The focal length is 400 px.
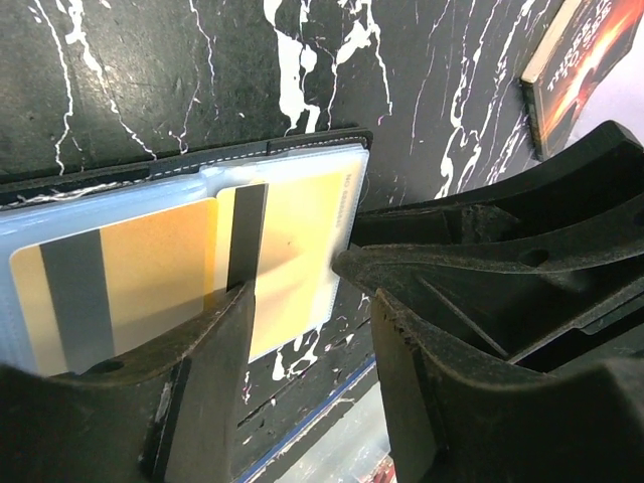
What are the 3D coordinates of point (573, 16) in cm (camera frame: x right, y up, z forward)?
(18.3, 16.2, 27.7)

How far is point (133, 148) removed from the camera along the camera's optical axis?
102 millimetres

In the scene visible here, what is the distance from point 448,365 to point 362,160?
0.099 meters

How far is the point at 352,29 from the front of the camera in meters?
0.139

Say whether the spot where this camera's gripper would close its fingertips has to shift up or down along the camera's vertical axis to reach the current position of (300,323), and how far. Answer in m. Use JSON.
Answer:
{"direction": "down", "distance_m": 0.019}

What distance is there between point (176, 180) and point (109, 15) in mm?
40

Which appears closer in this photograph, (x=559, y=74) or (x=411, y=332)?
(x=411, y=332)

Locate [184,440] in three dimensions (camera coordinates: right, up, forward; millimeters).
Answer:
(-26, -38, 77)

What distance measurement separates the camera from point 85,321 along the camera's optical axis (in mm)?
102

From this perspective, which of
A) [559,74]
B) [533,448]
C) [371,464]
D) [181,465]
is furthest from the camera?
[371,464]

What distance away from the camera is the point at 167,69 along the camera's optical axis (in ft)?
0.323

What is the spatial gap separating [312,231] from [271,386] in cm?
11.6

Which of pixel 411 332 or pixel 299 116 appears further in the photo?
pixel 299 116

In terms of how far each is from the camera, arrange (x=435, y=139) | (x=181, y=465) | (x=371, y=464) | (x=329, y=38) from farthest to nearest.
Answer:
(x=371, y=464), (x=435, y=139), (x=329, y=38), (x=181, y=465)

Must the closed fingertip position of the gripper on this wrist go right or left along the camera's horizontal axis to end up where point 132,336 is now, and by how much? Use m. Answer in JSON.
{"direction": "left", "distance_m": 0.053}

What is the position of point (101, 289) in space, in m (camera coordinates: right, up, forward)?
(-0.055, -0.012, 0.102)

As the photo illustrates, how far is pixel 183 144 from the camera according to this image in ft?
0.366

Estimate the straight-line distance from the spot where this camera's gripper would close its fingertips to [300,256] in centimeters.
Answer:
1.8

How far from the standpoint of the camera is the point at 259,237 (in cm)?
13.8

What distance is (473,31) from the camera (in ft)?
0.665

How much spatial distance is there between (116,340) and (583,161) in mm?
179

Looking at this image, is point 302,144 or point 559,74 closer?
point 302,144

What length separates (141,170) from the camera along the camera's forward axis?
10.6 cm

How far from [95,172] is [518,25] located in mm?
259

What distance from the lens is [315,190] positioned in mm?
146

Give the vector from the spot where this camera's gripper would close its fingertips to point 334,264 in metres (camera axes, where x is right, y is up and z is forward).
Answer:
(0.011, 0.010, 0.032)

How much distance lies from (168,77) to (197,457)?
0.297 ft
